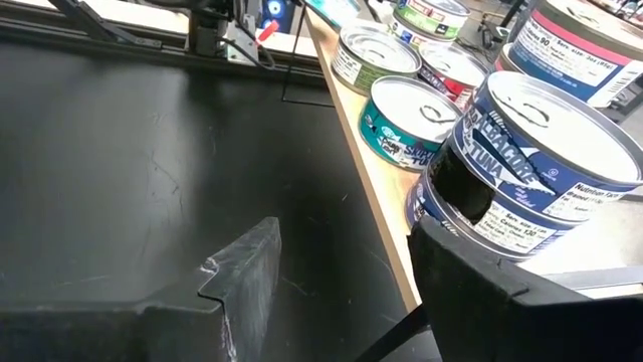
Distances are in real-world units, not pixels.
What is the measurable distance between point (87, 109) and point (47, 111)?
40mm

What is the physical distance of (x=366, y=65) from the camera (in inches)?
11.55

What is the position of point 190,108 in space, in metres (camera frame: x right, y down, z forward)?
(-0.181, -0.098, 0.455)

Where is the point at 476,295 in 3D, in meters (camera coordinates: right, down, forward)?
(0.033, 0.025, 0.069)

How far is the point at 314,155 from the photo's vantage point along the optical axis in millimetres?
459

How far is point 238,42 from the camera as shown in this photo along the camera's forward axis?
1.748 feet

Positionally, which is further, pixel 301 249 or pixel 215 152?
pixel 215 152

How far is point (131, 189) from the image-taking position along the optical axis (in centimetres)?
34.3

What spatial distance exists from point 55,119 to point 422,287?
1.487 feet

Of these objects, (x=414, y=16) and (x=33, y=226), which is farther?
(x=414, y=16)

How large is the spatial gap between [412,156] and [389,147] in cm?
1.8

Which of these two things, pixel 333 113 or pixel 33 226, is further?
pixel 333 113

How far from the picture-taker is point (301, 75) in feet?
1.850

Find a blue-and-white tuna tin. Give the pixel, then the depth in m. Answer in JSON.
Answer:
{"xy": [522, 172], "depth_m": 0.146}

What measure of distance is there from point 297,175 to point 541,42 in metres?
0.286

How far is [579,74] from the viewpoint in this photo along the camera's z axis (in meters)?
0.208

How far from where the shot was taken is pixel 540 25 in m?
0.218

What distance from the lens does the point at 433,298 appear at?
0.088m
